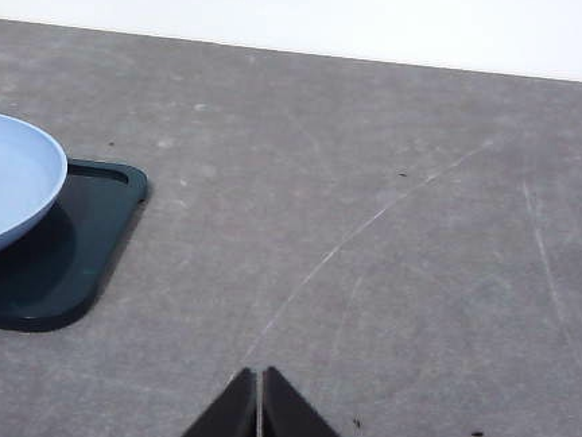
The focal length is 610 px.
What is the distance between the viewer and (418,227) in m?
0.415

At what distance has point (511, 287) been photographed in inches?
14.47

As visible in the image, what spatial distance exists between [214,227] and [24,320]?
13.5 centimetres

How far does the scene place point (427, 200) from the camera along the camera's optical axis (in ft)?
1.476

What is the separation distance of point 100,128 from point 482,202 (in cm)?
30.1

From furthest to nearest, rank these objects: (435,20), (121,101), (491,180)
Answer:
(435,20)
(121,101)
(491,180)

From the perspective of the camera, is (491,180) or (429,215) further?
(491,180)

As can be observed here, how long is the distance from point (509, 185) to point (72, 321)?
346mm

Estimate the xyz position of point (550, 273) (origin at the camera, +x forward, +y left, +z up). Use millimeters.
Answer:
(387, -160, -34)

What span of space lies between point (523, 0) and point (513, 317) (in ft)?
1.549

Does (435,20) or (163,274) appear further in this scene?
(435,20)

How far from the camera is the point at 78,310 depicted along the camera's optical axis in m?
0.296

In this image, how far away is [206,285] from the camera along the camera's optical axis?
0.333 m

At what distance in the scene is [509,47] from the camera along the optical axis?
717 millimetres

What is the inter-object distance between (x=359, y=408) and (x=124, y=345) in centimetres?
11.3

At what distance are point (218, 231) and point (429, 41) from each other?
443 millimetres

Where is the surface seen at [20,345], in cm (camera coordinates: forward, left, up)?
(27.6, 12.5, -5.9)

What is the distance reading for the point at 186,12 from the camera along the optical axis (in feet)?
2.292

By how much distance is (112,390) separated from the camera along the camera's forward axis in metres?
0.261

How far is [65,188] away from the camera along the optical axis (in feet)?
1.290

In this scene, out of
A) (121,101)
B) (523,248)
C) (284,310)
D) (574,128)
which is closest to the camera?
(284,310)

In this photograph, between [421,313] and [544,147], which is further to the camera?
[544,147]

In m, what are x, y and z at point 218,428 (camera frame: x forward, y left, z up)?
(0.093, 0.011, -0.033)
